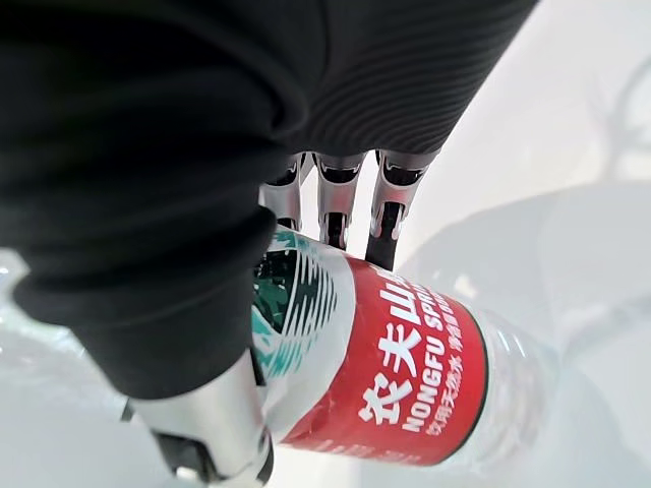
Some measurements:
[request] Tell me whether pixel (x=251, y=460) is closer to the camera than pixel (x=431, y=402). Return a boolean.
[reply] True
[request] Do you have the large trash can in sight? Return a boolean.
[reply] False
